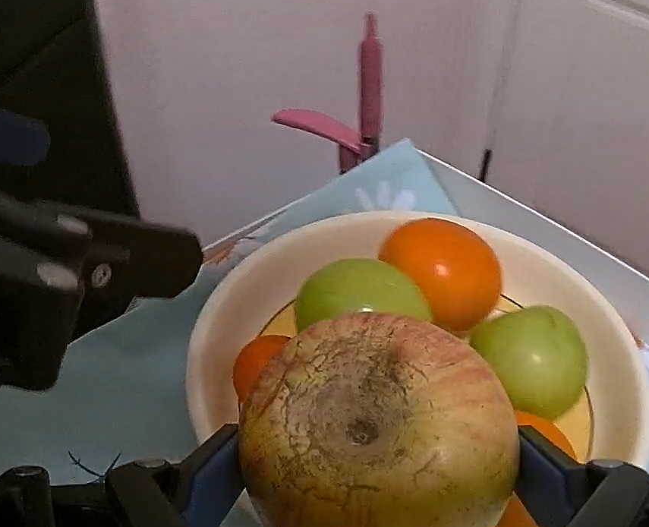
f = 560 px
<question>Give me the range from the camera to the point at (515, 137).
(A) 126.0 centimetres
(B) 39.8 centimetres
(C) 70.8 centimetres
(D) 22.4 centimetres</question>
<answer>A</answer>
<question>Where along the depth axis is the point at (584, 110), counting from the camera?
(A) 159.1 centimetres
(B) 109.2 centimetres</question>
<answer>B</answer>
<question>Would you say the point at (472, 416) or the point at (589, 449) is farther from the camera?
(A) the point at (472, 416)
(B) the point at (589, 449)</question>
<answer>B</answer>
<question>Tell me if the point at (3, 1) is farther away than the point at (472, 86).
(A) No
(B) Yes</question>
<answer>A</answer>
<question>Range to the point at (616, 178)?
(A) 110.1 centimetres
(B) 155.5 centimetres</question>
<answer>A</answer>
